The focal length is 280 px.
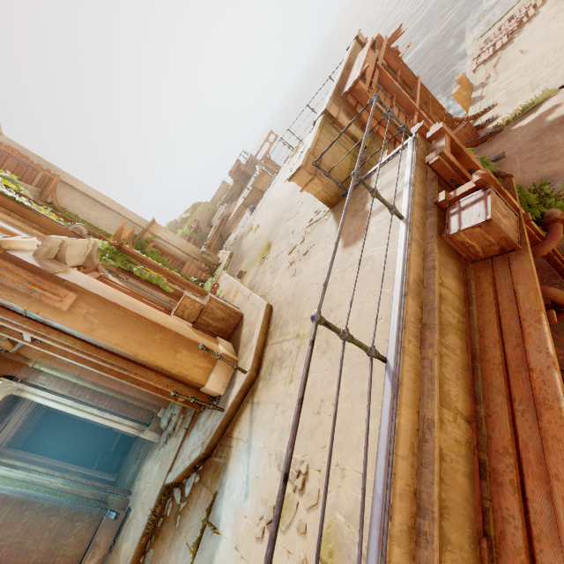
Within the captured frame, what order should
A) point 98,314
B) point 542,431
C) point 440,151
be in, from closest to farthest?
point 542,431 → point 440,151 → point 98,314

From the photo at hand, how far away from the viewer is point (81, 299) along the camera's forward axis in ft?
15.9

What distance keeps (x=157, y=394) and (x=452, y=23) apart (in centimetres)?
4068

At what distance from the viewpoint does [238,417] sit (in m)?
4.93

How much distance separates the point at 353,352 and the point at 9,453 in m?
10.2

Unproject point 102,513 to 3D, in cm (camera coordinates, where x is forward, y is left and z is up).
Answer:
(648, 412, -532)

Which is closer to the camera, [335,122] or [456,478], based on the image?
[456,478]

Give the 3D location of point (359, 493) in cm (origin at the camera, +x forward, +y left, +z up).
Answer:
(238, -66, -178)

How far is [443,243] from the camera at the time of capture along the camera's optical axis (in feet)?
12.5

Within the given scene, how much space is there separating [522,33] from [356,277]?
19989 millimetres

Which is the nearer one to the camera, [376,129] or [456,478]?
[456,478]

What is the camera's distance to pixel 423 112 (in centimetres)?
977

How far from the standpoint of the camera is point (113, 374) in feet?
18.1

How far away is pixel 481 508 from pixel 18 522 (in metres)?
8.52

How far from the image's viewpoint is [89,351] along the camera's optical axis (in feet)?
16.1

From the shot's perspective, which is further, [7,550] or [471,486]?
[7,550]

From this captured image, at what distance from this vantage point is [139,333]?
5.18m

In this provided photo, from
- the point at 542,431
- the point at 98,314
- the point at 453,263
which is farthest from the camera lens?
the point at 98,314

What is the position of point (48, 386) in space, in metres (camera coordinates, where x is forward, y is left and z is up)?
(7.33, 6.06, -2.72)

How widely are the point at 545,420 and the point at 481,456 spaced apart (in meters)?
0.63

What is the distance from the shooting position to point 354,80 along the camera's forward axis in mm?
7113

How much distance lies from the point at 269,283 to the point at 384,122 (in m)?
5.62

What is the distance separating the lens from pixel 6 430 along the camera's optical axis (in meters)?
7.91
